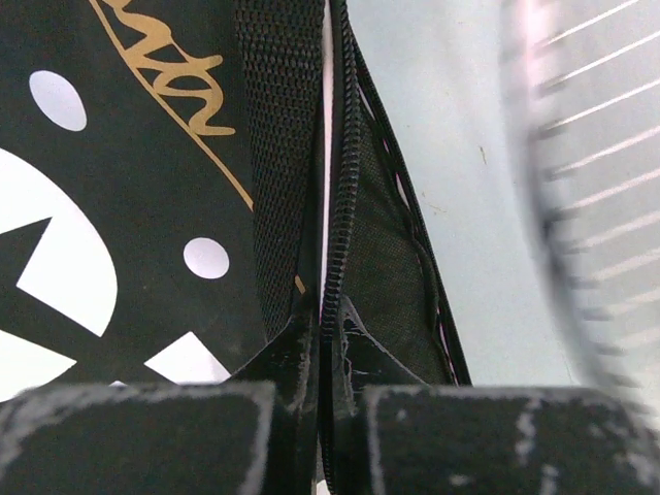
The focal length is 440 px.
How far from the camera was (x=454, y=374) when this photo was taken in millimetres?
243

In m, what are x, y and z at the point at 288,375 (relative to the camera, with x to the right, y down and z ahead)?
(-0.008, 0.023, 0.080)

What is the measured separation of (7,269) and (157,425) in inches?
7.32

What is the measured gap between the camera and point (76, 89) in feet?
0.56

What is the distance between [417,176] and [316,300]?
11.9 centimetres

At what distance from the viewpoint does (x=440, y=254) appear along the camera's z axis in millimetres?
233

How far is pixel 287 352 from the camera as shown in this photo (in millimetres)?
93

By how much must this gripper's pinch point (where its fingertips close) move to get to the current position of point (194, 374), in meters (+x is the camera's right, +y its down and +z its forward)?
(-0.062, 0.041, 0.055)

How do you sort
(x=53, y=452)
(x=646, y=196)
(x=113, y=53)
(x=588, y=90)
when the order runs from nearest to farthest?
1. (x=53, y=452)
2. (x=113, y=53)
3. (x=588, y=90)
4. (x=646, y=196)

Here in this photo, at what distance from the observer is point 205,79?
0.18 meters

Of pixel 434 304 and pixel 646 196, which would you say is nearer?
pixel 434 304

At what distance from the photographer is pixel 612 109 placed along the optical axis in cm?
24.8

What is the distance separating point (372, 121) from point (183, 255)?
0.11 m

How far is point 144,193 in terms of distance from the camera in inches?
7.27

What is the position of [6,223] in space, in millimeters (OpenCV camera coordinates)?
(-128, -10, 175)

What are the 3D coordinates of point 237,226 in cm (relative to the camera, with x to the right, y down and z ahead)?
(-4.1, -0.9, 19.6)

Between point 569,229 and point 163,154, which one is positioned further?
point 569,229

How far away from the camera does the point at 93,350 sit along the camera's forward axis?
0.19 meters

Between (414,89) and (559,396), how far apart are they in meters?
0.20

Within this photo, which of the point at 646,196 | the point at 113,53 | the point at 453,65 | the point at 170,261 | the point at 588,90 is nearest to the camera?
the point at 113,53

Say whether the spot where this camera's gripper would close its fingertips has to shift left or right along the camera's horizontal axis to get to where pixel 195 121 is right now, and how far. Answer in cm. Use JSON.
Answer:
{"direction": "left", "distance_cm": 5.4}

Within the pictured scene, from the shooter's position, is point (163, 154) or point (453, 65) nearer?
point (163, 154)

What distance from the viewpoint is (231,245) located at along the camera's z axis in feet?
0.65

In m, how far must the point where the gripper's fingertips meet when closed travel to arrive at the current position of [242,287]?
0.06

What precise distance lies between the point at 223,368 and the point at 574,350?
0.21 m

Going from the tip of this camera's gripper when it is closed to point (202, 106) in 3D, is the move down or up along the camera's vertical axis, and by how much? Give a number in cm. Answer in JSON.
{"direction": "up", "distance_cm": 7.5}

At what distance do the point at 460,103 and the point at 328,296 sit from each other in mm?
153
